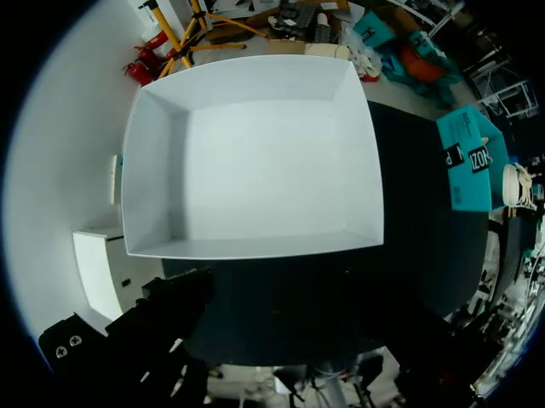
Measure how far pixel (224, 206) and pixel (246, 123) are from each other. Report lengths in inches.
7.0 inches
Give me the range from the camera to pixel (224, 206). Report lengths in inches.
13.4 inches
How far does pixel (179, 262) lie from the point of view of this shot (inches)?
13.4 inches
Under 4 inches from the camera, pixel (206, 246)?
nope
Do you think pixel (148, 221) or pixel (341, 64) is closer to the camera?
pixel (341, 64)
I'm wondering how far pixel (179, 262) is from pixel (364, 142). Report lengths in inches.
16.7 inches
